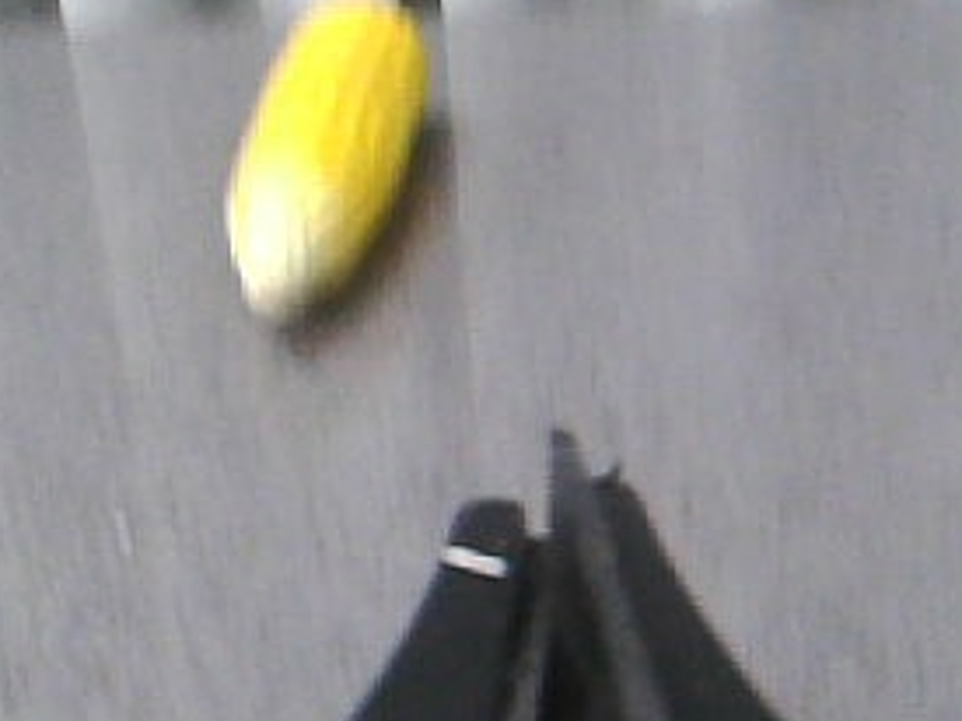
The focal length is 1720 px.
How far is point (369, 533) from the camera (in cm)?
38.5
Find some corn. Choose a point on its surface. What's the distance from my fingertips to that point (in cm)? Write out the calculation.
Where the fingertips would meet: pixel (568, 624), depth: about 11.7 cm
Corn: pixel (330, 138), depth: about 50.8 cm
Forward = object depth - fingertip depth = 50.8 - 11.7 = 39.1 cm
Right of the fingertips: about -6.0 cm
Down from the fingertips: about -3.6 cm
Distance = sqrt(forward^2 + right^2 + down^2) = sqrt(39.1^2 + (-6.0)^2 + (-3.6)^2) = 39.7 cm
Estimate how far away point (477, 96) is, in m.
0.667
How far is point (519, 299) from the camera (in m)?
0.495
